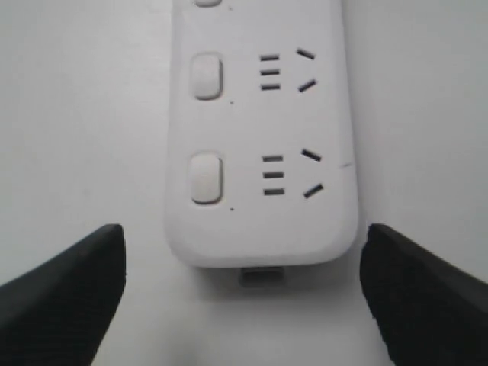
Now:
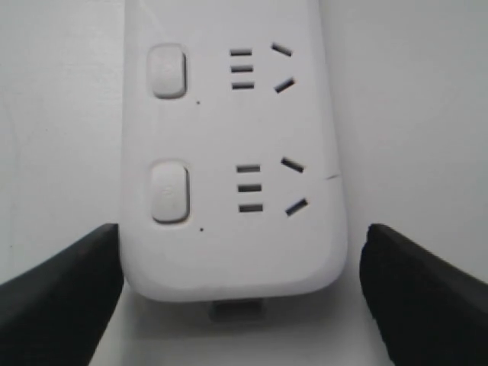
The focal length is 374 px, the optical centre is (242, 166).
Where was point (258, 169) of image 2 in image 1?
[281, 159]
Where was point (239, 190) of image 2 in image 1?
[265, 176]
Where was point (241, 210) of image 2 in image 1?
[265, 193]
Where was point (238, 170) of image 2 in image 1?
[264, 160]
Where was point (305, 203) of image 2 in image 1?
[321, 187]
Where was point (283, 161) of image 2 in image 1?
[303, 152]
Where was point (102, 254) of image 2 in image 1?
on the gripper
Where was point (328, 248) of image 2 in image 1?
[340, 227]
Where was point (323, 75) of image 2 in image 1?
[342, 76]
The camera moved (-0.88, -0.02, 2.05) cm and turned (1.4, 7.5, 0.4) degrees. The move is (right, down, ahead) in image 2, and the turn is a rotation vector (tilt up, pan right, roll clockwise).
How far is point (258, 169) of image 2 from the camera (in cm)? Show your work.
In image 1: (281, 159)
Lens distortion: small
With the camera's turn undone = (281, 159) rotated by (-1.4, -7.5, -0.4) degrees = (232, 168)
Disparity in x = 232 - 258 = -26 px
Pixels from centre = 232 - 242 = -10 px
Depth = (focal length × move right - pixels from centre × move ahead) / disparity = (374 × (-0.88) - (-10) × 2.05) / (-26) = (-329.12 - (-20.5)) / (-26) = -308.62 / (-26) = 11.9 cm
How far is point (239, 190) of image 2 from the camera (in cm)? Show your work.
In image 1: (265, 176)
Lens distortion: small
With the camera's turn undone = (265, 176) rotated by (-1.4, -7.5, -0.4) degrees = (216, 185)
Disparity in x = 216 - 239 = -23 px
Pixels from centre = 216 - 242 = -26 px
Depth = (focal length × move right - pixels from centre × move ahead) / disparity = (374 × (-0.88) - (-26) × 2.05) / (-23) = (-329.12 - (-53.3)) / (-23) = -275.82 / (-23) = 12.0 cm
